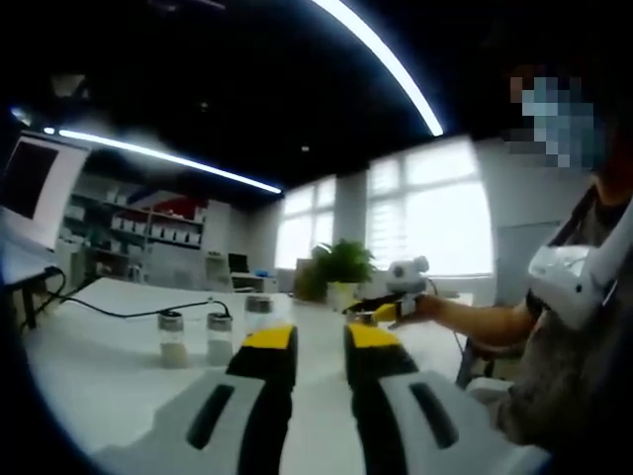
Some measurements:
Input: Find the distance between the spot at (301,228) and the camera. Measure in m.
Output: 4.156
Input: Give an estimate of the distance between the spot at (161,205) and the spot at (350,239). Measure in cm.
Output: 447.2
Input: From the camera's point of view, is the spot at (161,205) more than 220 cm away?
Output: Yes.
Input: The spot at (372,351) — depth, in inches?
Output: 3.2
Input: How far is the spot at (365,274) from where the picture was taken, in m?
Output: 1.114
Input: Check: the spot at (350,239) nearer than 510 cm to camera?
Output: Yes.
